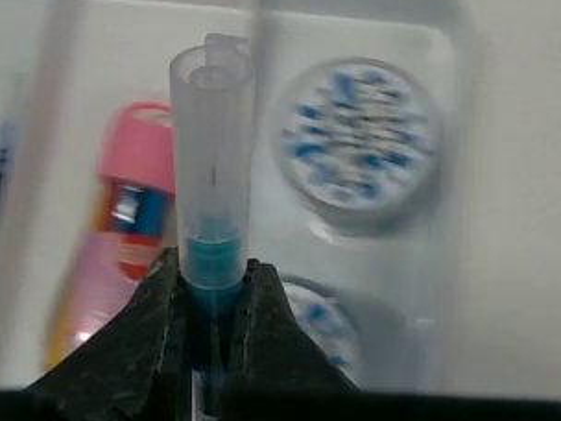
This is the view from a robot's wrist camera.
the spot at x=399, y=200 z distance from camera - 0.280 m
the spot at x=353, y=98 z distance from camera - 0.287 m
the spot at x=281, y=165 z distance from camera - 0.288 m
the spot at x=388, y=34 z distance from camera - 0.356 m
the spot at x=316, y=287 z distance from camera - 0.341 m
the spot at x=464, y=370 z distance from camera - 0.335 m
